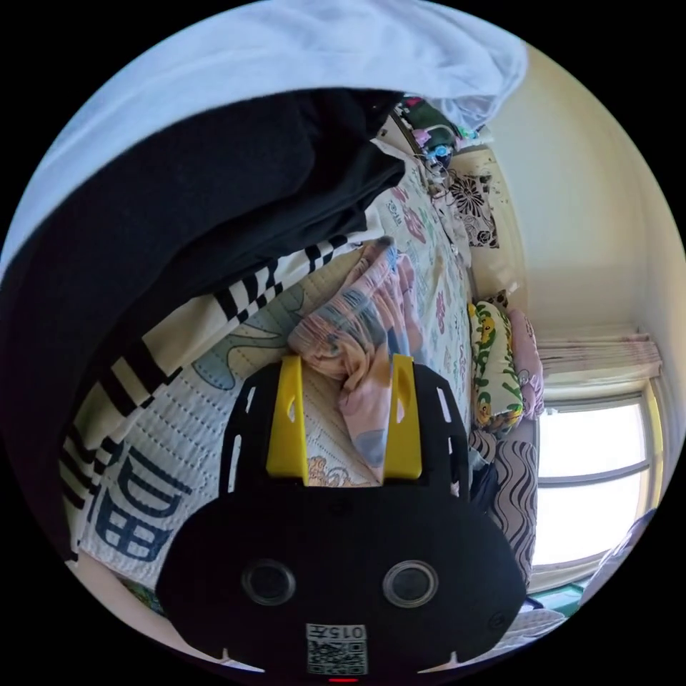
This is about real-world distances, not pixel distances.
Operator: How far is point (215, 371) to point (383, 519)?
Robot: 13.1 cm.
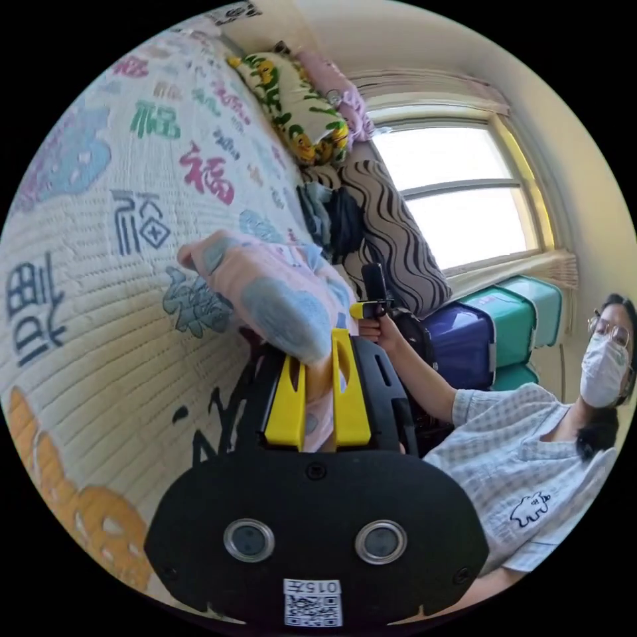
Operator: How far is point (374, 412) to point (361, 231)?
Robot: 102.6 cm.
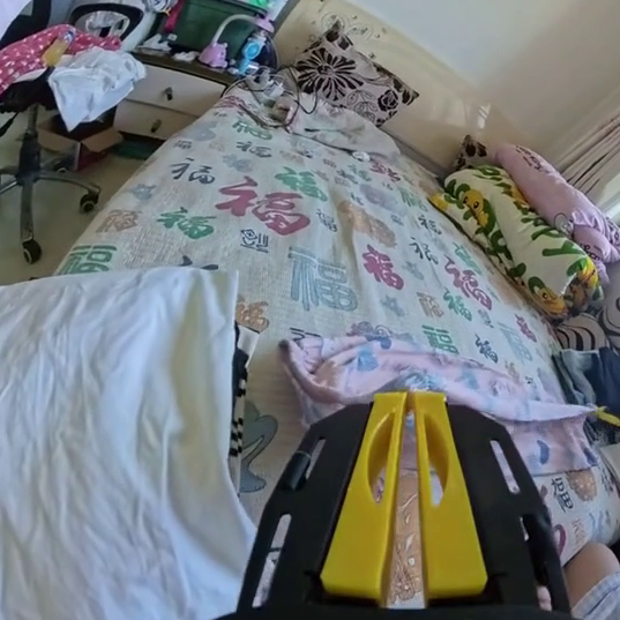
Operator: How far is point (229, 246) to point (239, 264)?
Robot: 4.9 cm.
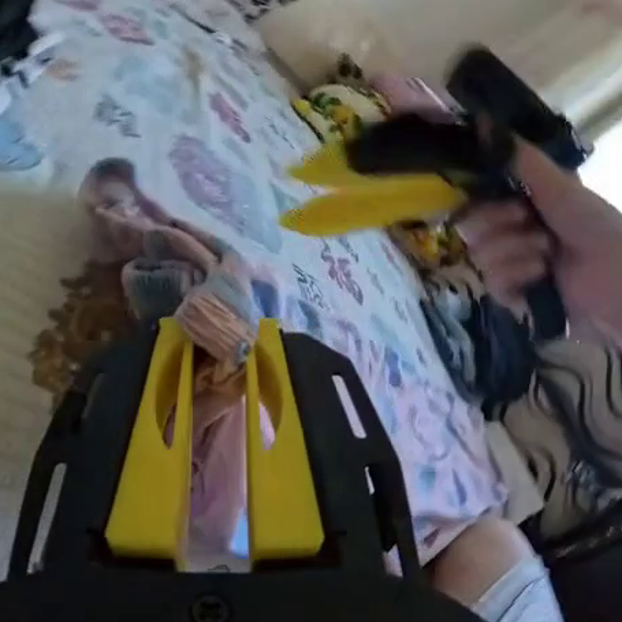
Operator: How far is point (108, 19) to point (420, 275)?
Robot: 131.5 cm.
